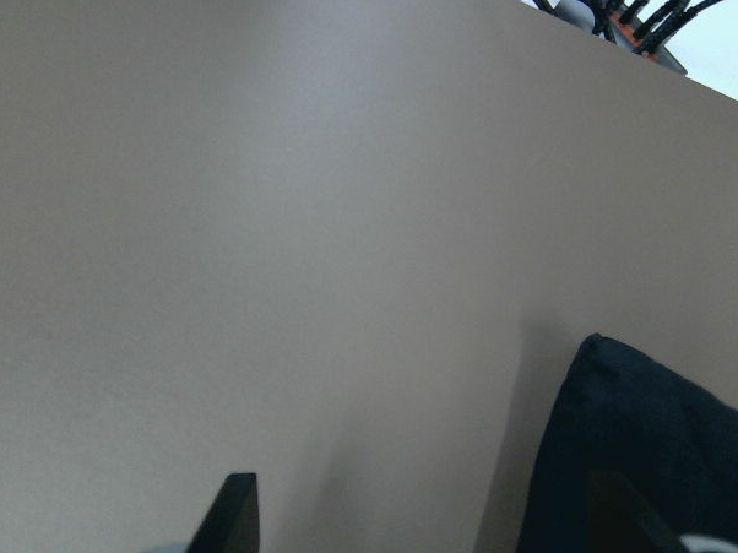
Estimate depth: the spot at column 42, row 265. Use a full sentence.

The distance from the camera to the spot at column 42, row 265 is 0.219 m.

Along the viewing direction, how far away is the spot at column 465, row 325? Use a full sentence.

The spot at column 465, row 325 lies at roughly 0.242 m from the camera.

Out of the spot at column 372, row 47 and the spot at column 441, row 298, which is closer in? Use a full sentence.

Measured from the camera, the closer of the spot at column 372, row 47 and the spot at column 441, row 298 is the spot at column 441, row 298.

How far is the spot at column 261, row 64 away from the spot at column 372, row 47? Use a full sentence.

A straight line from the spot at column 261, row 64 to the spot at column 372, row 47 would be 0.057 m long.

